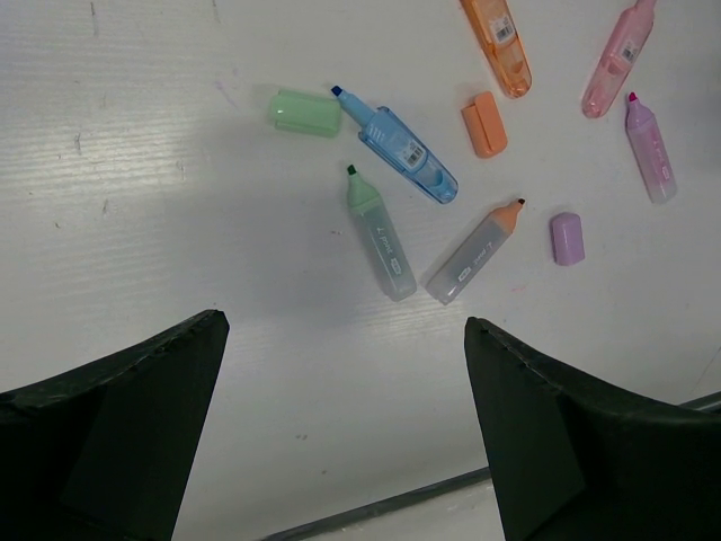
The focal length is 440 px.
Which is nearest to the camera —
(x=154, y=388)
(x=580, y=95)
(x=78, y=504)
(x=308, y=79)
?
(x=78, y=504)

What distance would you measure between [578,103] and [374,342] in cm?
24.8

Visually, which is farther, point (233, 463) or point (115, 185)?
point (233, 463)

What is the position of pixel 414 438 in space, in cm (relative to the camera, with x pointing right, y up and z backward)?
(4.6, -14.0, -37.7)

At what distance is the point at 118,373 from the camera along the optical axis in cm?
9.1

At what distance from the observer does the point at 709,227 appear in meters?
0.430

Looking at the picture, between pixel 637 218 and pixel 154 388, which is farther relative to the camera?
pixel 637 218

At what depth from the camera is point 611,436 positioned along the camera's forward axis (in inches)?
2.49

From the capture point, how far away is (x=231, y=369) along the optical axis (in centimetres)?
31.0

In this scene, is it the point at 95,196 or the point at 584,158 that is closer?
the point at 95,196

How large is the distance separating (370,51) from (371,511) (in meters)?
0.362

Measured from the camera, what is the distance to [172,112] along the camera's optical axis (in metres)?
0.260

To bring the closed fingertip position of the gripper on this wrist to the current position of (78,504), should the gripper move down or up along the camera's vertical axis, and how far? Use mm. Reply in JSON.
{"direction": "down", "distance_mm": 23}

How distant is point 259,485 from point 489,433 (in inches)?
10.76

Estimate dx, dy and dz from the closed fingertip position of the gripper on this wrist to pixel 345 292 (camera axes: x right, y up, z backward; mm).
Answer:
(-5, 4, -174)

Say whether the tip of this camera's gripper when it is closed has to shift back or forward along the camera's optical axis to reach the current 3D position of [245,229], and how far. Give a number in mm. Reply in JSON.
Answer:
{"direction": "forward", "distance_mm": 140}

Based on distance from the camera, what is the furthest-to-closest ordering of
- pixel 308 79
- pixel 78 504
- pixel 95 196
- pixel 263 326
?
pixel 263 326 > pixel 308 79 > pixel 95 196 > pixel 78 504

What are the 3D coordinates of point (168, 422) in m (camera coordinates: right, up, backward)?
(-0.047, -0.036, -0.109)

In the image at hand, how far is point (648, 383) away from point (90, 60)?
551mm

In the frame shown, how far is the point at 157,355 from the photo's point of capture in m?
0.103

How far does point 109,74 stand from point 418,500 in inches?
15.60

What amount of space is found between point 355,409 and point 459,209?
176 millimetres

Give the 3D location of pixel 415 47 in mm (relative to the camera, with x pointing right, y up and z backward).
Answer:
(37, 152, -296)

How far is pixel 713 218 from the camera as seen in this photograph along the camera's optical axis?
0.429 meters

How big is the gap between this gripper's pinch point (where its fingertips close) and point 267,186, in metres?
0.166

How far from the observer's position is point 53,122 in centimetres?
24.3

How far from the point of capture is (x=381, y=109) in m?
0.289
